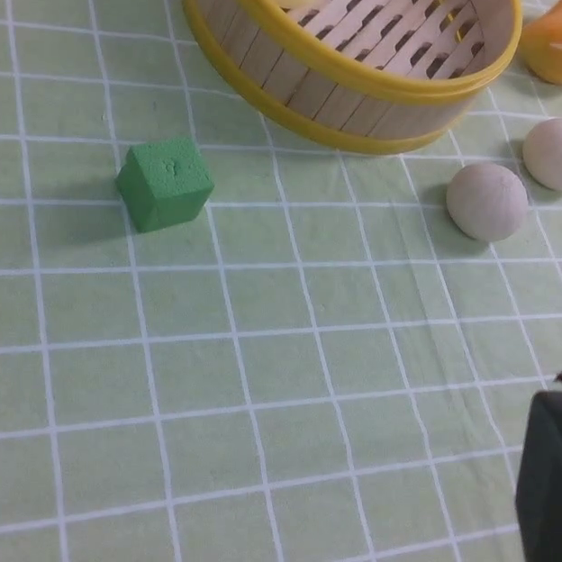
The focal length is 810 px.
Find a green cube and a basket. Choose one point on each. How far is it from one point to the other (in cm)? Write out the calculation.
Green cube: at (163, 177), depth: about 41.0 cm
Basket: at (363, 67), depth: about 45.7 cm
Difference across the image: about 12.5 cm
Depth difference = 45.7 - 41.0 = 4.7 cm
Distance = sqrt(difference across the image^2 + depth difference^2) = sqrt(12.5^2 + 4.7^2) = 13.4 cm
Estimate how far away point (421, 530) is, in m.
0.408
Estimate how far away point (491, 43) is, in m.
0.551
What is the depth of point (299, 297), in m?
0.447
